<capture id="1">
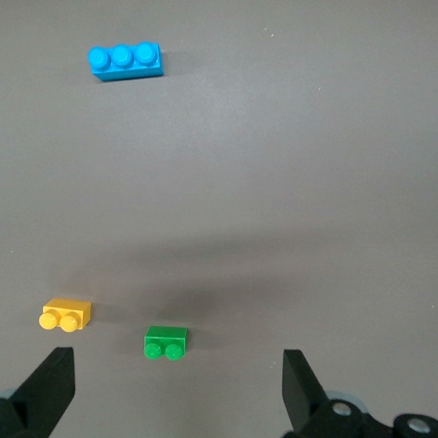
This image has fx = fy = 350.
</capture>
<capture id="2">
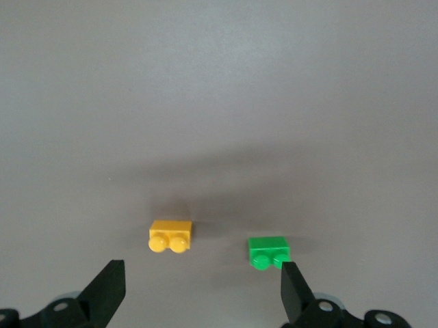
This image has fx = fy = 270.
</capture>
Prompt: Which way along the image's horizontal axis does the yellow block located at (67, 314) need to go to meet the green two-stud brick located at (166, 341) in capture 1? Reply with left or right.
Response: right

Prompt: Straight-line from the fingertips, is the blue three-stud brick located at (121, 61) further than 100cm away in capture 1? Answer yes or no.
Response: no

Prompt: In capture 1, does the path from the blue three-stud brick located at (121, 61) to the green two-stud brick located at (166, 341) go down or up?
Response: down

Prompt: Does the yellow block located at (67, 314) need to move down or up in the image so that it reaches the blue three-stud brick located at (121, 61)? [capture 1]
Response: up

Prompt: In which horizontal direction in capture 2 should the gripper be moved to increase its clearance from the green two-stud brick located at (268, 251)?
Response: left

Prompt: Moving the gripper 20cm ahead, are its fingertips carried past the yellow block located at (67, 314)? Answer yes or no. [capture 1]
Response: no

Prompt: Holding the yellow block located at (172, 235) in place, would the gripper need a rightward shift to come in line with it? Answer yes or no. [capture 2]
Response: no

